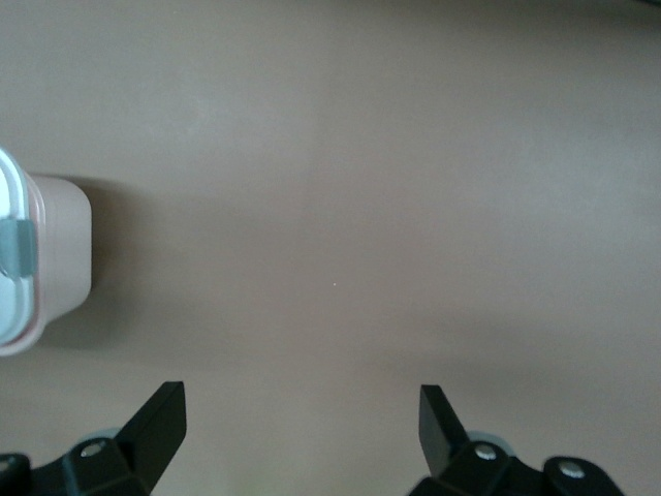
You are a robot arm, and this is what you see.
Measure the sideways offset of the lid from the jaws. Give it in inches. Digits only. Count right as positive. -13.2
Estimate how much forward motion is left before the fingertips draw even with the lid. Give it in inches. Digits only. 11.2
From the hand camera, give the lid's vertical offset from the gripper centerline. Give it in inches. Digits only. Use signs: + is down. -2.0
